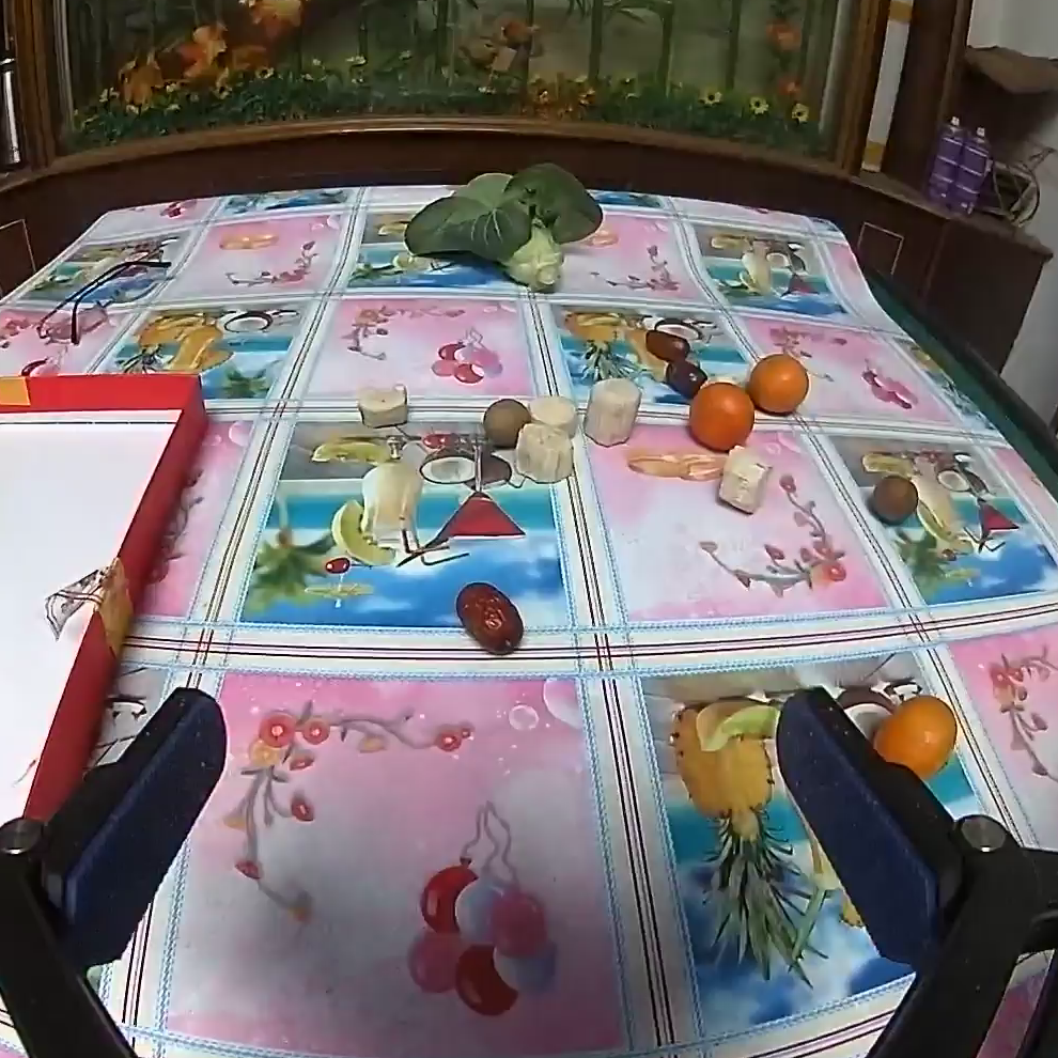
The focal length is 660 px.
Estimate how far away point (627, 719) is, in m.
0.207
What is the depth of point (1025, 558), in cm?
27.4
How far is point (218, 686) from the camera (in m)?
0.204
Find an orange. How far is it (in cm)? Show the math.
Pixel: (720, 418)
Edges: (716, 450), (726, 383)
Span in pixels = sqrt((726 - 716)^2 + (450 - 383)^2) = 68 px
Actual span: about 3.3 cm
Distance from the camera = focal length * actual span / span in pixels = 660 * 3.3 / 68 = 32.0 cm
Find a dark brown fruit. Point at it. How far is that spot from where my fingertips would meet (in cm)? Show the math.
Where the fingertips would meet: at (500, 674), depth: about 13.1 cm
Dark brown fruit: at (488, 616), depth: about 21.9 cm
Forward = object depth - fingertip depth = 21.9 - 13.1 = 8.8 cm
Right of the fingertips: about -0.4 cm
Down from the fingertips: about 0.3 cm
Distance = sqrt(forward^2 + right^2 + down^2) = sqrt(8.8^2 + (-0.4)^2 + 0.3^2) = 8.8 cm
